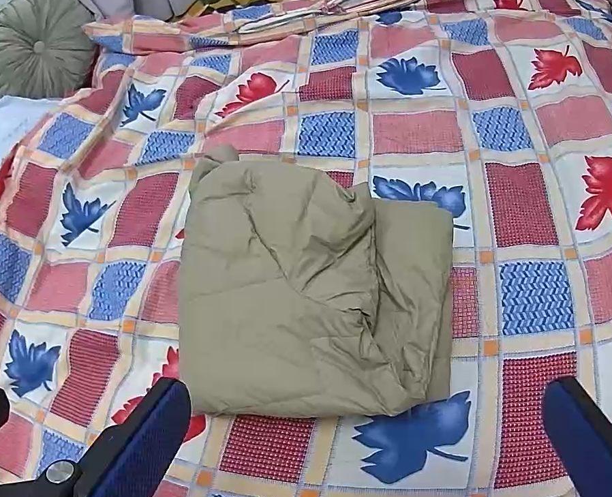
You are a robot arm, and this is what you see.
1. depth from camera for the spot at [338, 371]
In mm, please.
381 mm
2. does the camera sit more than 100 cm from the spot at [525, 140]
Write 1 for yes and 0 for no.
0
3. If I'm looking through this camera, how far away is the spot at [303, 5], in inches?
34.3 in
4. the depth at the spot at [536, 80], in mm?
658 mm
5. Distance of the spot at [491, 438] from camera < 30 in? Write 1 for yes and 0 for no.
1
